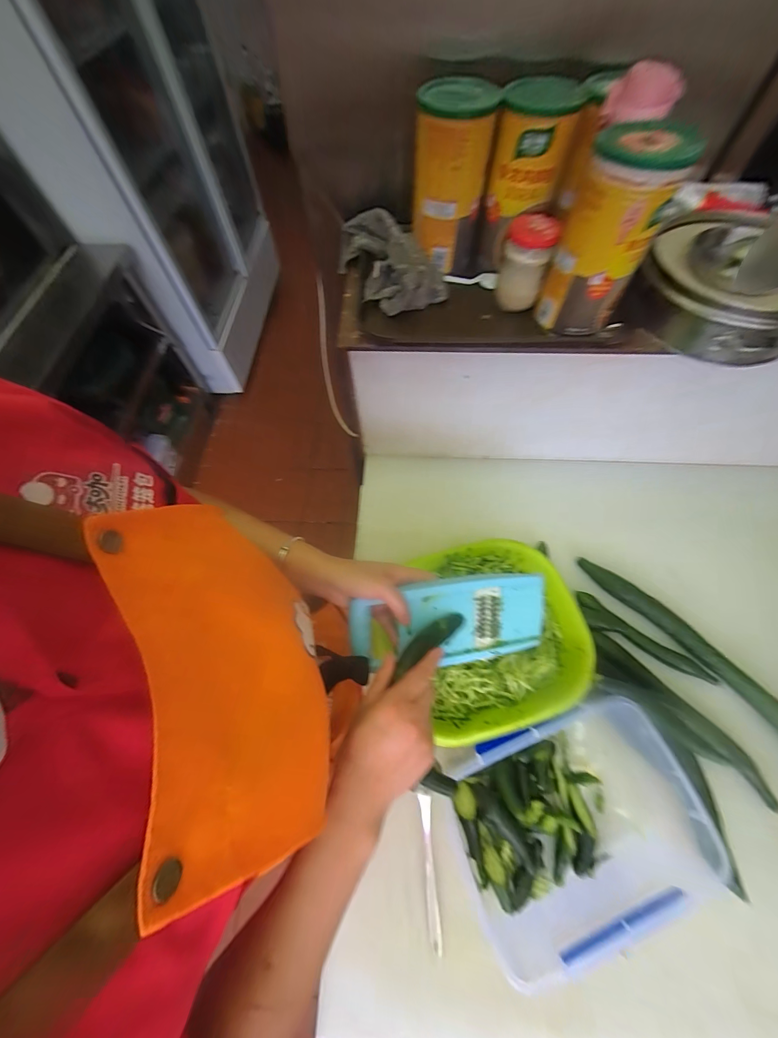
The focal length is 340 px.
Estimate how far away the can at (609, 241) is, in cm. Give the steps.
Endpoints: (662, 120), (545, 330)
Actual span ~ 29.3 cm
Apparent span = sqrt((662 - 545)**2 + (330 - 120)**2) = 240 px
Distance = focal length * actual span / apparent span = 340 * 29.3 / 240 = 41.5 cm
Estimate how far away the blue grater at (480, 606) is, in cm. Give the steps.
Endpoints: (348, 632), (544, 613)
Actual span ~ 25.4 cm
Apparent span = sqrt((544 - 348)**2 + (632 - 613)**2) = 197 px
Distance = focal length * actual span / apparent span = 340 * 25.4 / 197 = 43.8 cm
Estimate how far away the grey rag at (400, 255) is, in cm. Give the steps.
Endpoints: (349, 219), (424, 310)
Actual span ~ 18.6 cm
Apparent span = sqrt((424 - 349)**2 + (310 - 219)**2) = 118 px
Distance = focal length * actual span / apparent span = 340 * 18.6 / 118 = 53.6 cm
